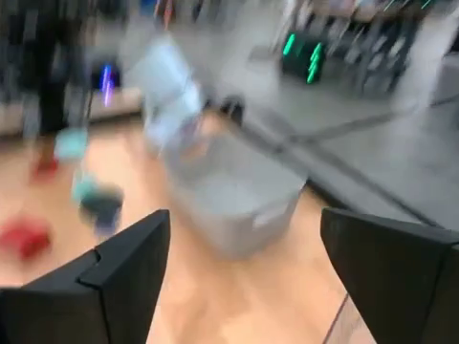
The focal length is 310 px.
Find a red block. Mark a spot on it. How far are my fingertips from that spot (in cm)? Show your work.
Where the fingertips would meet: at (251, 224), depth ≈ 10.9 cm
Red block: at (23, 239), depth ≈ 38.5 cm
Forward = object depth − fingertip depth = 38.5 − 10.9 = 27.6 cm
Right of the fingertips ≈ -25.8 cm
Down from the fingertips ≈ 6.7 cm
Straight-line distance = √(forward² + right² + down²) = √(27.6² + (-25.8)² + 6.7²) = 38.4 cm
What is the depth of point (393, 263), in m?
0.069
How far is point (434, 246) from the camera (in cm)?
6.2
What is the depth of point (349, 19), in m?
3.078
